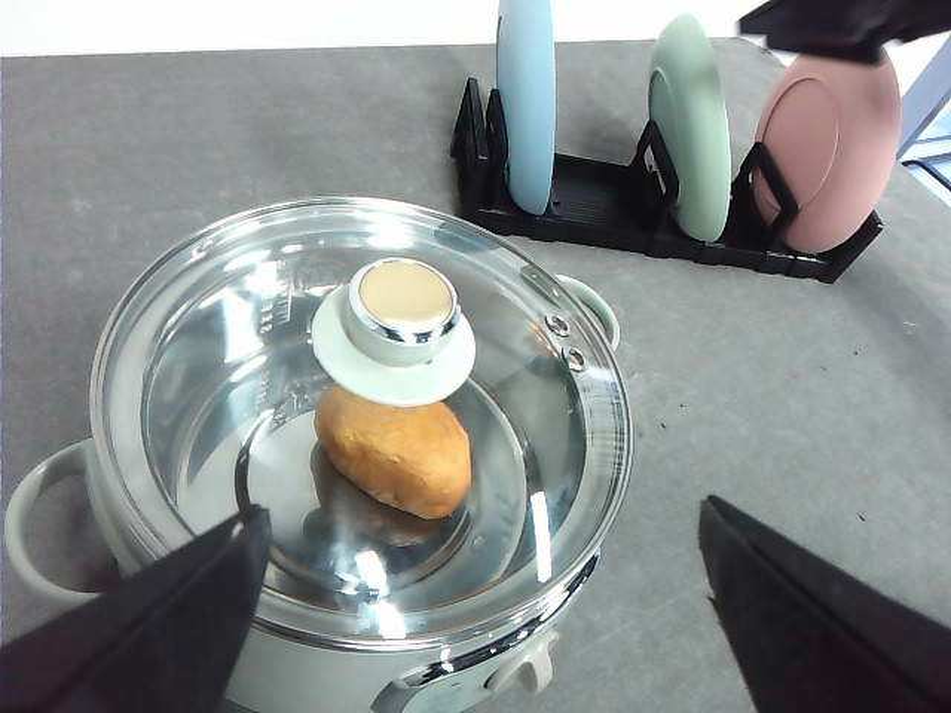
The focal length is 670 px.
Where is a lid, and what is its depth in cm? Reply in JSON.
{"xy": [216, 370], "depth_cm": 35.7}
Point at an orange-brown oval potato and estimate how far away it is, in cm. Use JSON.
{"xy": [404, 456], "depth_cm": 33.8}
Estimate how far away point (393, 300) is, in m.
0.27
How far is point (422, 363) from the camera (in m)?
0.28
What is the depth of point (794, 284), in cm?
69.9
